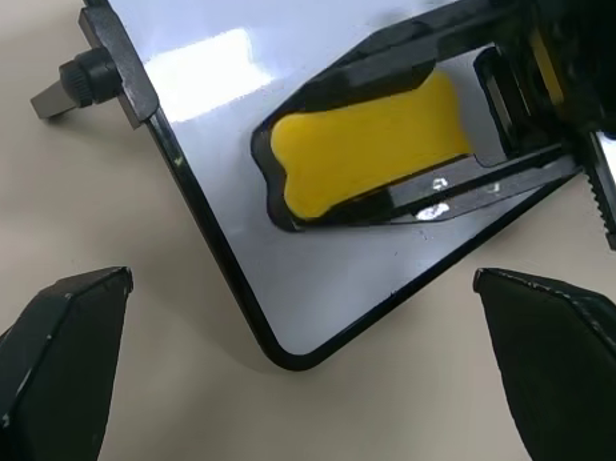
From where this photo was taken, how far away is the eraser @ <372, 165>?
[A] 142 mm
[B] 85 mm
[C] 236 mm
A
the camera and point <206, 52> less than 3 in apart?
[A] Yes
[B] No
B
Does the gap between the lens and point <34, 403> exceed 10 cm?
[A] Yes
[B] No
B
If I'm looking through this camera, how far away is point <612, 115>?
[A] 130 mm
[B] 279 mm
A
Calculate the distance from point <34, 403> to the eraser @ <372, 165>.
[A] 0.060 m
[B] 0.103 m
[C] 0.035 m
B
